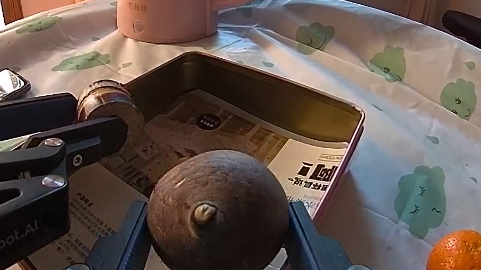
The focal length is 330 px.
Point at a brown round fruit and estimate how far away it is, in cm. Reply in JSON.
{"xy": [218, 209], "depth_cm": 9.0}
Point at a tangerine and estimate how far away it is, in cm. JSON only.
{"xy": [463, 258], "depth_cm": 12.0}
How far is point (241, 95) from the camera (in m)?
0.26
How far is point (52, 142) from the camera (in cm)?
11.2
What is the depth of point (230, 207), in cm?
9.1
